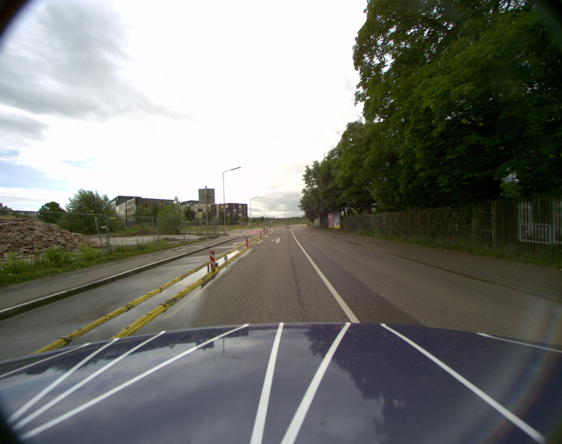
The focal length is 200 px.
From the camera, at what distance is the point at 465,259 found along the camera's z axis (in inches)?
282

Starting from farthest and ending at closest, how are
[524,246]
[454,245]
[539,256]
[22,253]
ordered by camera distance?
[22,253] > [454,245] > [524,246] > [539,256]

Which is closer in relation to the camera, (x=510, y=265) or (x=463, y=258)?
(x=510, y=265)

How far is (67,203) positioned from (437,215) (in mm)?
55495

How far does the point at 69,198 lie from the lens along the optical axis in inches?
1425

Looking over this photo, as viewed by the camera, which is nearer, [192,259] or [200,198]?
[192,259]

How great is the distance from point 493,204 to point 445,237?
2.55 m

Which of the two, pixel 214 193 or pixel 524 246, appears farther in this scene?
pixel 214 193

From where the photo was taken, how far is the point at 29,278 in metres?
5.87

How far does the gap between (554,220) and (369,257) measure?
5266 millimetres

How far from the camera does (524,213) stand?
6.23 metres

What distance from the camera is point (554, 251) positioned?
18.4 ft

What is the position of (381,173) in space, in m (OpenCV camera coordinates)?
(4.78, -2.43, 9.49)

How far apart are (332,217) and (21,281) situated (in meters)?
30.7

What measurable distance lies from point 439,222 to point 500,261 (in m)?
3.58

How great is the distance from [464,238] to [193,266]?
455 inches

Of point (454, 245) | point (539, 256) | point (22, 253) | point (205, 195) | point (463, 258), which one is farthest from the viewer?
point (205, 195)

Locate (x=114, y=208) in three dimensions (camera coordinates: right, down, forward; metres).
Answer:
(-35.10, -3.36, 41.29)

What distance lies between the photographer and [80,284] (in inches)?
227

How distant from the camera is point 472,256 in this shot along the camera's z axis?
717 cm

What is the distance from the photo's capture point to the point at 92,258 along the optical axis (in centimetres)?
812

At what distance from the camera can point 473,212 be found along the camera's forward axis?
25.9ft

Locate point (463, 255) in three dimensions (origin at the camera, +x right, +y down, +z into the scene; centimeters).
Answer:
(707, 123, 768)
